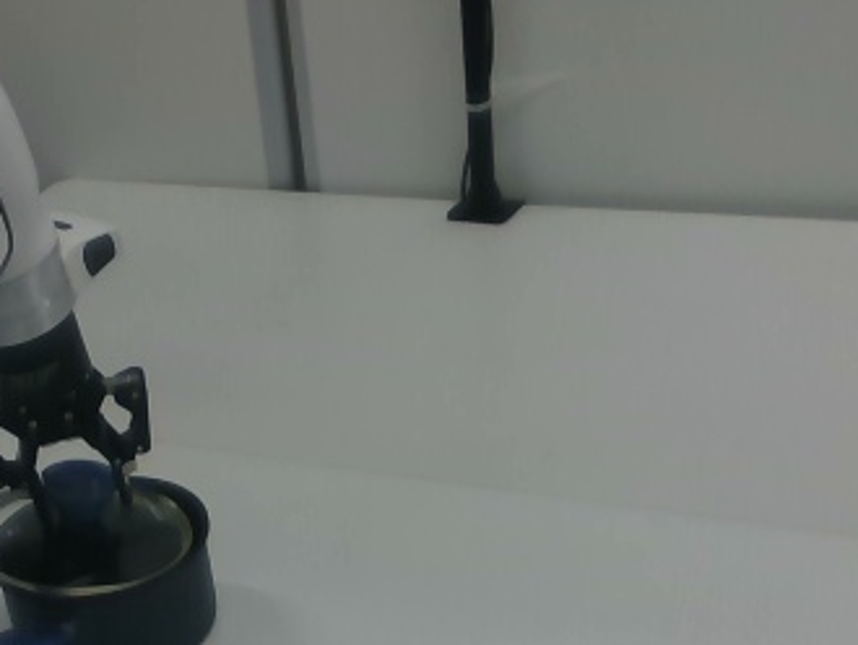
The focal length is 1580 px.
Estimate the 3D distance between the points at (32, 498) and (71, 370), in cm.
12.6
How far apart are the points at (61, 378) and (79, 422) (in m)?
0.050
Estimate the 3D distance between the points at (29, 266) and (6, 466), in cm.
19.1
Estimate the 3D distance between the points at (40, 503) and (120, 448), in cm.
7.5
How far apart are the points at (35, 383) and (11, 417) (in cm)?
5.5
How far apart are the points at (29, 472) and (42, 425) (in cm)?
4.2
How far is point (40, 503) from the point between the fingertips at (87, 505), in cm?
3.8
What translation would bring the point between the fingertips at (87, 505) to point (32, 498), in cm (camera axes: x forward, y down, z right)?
-2.5, -0.5, -3.7
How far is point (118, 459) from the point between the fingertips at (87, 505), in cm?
5.8
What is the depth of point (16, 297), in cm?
100.9
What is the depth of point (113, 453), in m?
1.137
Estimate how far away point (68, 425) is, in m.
1.107
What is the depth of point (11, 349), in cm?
104.7
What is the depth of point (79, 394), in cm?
110.1
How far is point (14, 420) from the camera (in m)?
1.108
